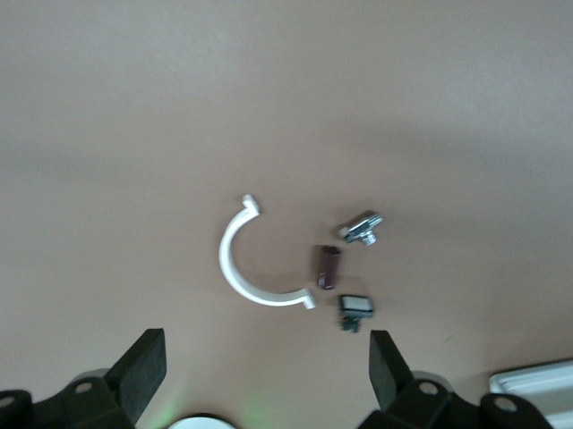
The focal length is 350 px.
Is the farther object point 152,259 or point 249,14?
point 152,259

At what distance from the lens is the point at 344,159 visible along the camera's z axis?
0.472m

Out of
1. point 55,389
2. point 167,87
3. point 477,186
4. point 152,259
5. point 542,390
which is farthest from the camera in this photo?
point 55,389

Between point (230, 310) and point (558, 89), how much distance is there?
21.72 inches

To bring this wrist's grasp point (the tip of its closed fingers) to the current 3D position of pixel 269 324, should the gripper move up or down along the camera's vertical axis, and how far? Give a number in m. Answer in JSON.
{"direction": "down", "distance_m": 0.113}

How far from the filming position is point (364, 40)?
41.9 centimetres

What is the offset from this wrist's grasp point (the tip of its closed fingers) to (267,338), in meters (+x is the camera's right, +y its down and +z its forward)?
(-0.027, 0.139, 0.416)

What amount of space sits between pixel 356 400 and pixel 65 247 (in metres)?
0.556

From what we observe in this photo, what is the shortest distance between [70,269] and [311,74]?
0.464 m

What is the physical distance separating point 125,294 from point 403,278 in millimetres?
440

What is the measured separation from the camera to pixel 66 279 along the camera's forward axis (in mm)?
544

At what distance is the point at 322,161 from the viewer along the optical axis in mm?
473

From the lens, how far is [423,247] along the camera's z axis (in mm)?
517

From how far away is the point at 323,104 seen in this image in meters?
0.446

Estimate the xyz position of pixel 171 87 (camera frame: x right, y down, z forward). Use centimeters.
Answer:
(-15.1, -16.8, 44.1)

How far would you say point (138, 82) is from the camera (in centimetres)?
43.9

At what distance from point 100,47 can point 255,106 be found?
0.663 ft

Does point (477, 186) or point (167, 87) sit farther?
point (477, 186)

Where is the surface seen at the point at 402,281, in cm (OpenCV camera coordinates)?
(17.6, 9.8, 53.9)

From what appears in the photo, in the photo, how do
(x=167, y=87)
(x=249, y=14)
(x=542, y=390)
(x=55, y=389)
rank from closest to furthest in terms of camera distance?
(x=249, y=14) → (x=167, y=87) → (x=542, y=390) → (x=55, y=389)

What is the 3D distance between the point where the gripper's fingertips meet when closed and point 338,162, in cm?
34.8

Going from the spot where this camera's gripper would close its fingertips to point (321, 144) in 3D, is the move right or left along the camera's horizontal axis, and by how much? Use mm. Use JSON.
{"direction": "right", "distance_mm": 54}

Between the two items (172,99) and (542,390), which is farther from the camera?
(542,390)

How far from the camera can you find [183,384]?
24.41 inches

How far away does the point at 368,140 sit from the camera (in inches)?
18.21

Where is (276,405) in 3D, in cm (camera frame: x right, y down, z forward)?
(-2.4, 34.5, 63.5)

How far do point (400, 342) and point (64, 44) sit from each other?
64.9cm
